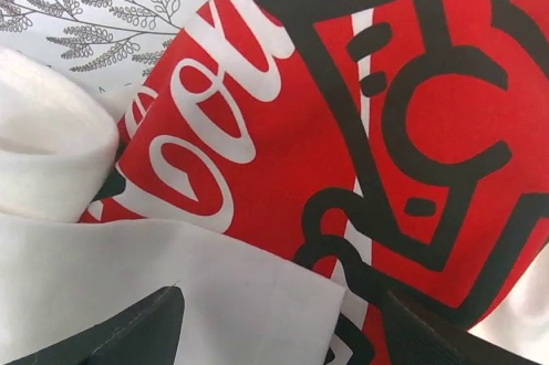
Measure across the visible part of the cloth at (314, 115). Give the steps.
Real span ≈ 13.1 cm
Edge pixels: (198, 12), (510, 289)
Span in pixels = √((510 − 198)² + (289 − 12)²) = 417 px
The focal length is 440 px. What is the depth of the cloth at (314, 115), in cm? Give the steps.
Distance from the camera = focal length × real span / span in pixels = 440 × 13.1 / 417 = 13.8 cm
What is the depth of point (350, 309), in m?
0.15
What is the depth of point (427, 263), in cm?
13.8
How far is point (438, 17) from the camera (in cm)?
12.9
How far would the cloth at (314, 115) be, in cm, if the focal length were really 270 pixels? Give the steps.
Distance from the camera = focal length × real span / span in pixels = 270 × 13.1 / 417 = 8.5 cm
